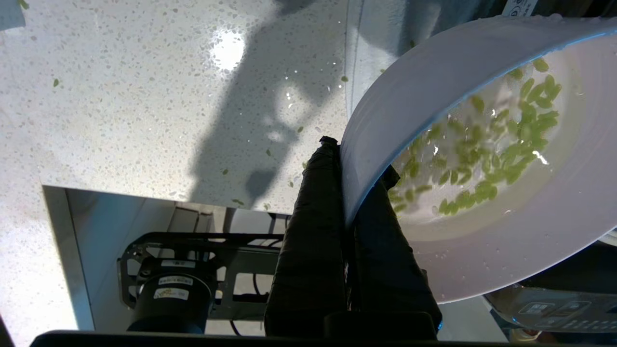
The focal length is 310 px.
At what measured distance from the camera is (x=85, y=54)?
0.288 metres

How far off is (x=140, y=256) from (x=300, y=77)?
0.974ft

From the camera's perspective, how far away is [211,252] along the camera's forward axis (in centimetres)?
41.1

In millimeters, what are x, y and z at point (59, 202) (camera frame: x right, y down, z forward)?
(-319, 33, 395)

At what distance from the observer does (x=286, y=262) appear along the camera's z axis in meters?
0.080

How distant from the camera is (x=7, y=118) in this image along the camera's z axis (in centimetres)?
30.8

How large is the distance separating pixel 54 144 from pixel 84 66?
98 mm

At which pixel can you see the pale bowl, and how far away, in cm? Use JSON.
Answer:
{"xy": [482, 270], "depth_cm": 16.7}

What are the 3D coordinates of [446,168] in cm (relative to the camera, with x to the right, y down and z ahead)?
(6.9, -0.4, 15.9)

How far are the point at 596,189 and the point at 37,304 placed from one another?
0.655 m

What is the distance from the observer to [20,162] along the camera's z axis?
1.102 feet

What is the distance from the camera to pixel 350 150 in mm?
115

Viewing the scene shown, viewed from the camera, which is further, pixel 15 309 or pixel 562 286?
pixel 15 309

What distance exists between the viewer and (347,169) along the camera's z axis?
11.1 centimetres

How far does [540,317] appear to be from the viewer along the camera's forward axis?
25.3 centimetres

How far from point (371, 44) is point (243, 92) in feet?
0.472

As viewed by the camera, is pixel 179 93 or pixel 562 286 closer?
pixel 562 286
